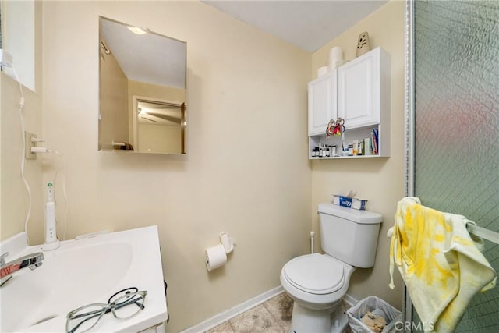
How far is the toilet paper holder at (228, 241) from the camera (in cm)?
132.0
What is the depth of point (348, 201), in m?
1.415
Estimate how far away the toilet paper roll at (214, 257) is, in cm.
124.6
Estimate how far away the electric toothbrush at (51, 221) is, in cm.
77.3
